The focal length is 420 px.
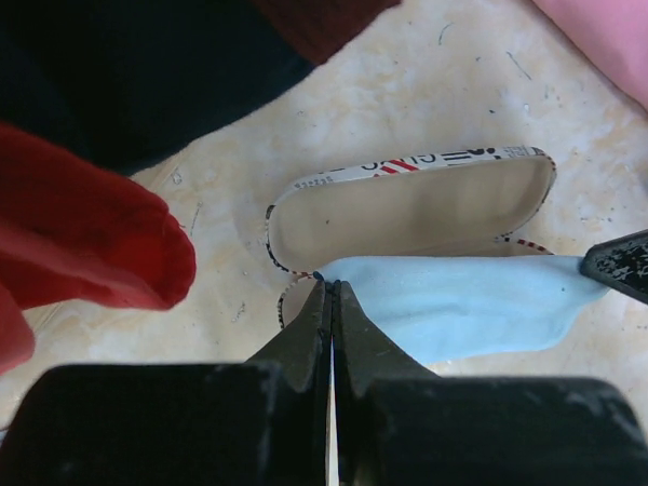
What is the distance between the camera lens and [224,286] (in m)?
0.231

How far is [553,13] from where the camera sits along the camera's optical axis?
0.265 metres

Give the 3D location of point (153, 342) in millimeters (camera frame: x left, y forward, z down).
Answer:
(89, 223, 52)

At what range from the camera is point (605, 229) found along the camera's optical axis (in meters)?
0.276

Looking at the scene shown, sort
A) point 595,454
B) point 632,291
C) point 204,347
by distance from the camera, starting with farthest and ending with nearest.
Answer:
point 204,347 → point 632,291 → point 595,454

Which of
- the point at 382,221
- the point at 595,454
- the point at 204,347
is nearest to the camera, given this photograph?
the point at 595,454

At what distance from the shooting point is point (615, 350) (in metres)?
0.271

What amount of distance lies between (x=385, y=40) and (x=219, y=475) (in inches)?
10.67

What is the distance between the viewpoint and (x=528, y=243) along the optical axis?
0.249 meters

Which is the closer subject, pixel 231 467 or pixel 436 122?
pixel 231 467

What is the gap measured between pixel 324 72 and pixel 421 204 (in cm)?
9.8

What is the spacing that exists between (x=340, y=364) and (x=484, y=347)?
12.9cm

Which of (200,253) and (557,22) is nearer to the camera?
(200,253)

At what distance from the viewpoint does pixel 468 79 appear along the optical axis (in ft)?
0.869

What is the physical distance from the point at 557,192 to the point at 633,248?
0.404 feet

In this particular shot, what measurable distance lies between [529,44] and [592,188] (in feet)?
0.343

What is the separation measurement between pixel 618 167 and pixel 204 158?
0.271 meters

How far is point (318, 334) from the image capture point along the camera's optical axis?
9.7 centimetres

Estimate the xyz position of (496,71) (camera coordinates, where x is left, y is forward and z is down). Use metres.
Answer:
(-0.112, 0.269, -0.111)

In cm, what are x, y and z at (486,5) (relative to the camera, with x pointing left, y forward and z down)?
(-10.7, 27.1, -15.6)

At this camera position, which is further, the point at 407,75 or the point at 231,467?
the point at 407,75

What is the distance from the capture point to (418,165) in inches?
7.94

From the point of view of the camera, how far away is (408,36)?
0.852 feet
